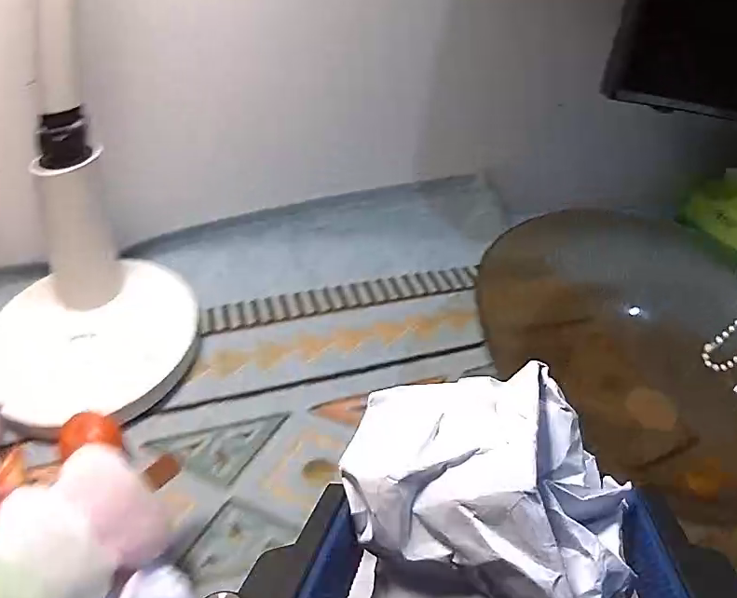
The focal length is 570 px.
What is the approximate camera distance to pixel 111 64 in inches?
13.47

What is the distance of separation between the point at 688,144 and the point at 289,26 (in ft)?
1.454

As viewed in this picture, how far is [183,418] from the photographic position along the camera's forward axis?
31.1cm

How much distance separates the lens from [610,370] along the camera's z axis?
35.7cm

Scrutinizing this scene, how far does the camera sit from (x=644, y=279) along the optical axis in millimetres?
395

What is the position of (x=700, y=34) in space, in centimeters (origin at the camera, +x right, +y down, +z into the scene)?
(23.1, -20.3, 33.8)

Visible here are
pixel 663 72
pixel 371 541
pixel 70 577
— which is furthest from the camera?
pixel 663 72

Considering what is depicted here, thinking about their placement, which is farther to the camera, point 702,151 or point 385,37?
point 702,151

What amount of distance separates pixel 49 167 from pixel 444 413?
0.299 metres

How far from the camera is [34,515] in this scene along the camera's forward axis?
0.180 metres

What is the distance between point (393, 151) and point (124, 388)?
279 mm

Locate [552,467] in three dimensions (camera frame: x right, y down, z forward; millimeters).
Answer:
(36, 33, 106)

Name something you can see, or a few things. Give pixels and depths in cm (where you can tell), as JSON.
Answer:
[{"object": "white desk lamp", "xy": [84, 343], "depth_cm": 32.9}, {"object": "brown glass bowl", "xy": [587, 305]}, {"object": "crumpled white paper ball", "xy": [497, 520], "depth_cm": 9.6}]

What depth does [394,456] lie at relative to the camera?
10.9cm

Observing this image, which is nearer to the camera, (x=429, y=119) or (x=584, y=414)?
(x=584, y=414)

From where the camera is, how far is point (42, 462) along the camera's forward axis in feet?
0.906

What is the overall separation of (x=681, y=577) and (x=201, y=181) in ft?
1.347

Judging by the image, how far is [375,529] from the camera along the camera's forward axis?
0.105 m
